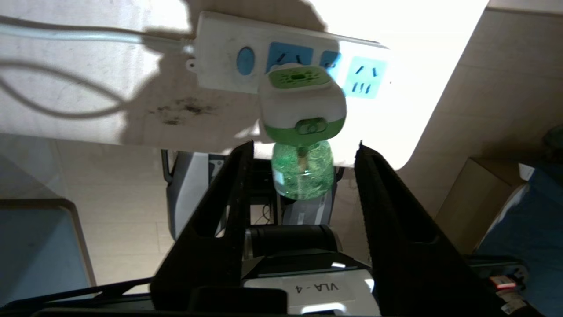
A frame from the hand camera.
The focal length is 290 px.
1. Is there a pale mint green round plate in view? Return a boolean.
false
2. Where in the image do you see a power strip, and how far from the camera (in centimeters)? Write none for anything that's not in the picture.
column 220, row 60, 22.1 cm
